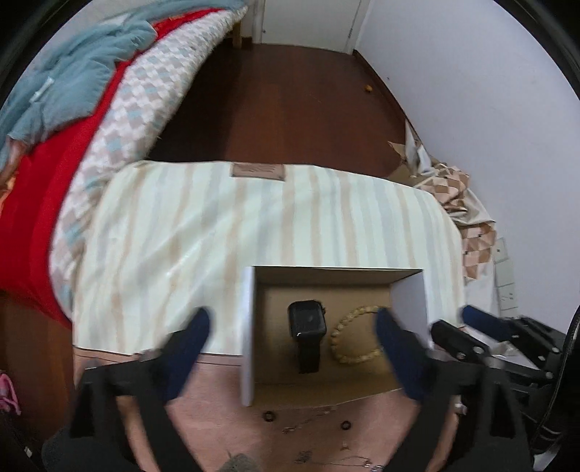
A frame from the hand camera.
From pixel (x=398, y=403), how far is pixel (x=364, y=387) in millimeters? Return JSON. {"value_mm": 91}
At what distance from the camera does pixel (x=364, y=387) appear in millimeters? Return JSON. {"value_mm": 186}
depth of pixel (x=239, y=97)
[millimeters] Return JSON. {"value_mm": 1001}
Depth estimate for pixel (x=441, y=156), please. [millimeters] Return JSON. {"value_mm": 836}
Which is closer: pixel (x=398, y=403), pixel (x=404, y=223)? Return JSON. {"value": "pixel (x=398, y=403)"}
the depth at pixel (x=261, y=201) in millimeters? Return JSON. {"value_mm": 276}
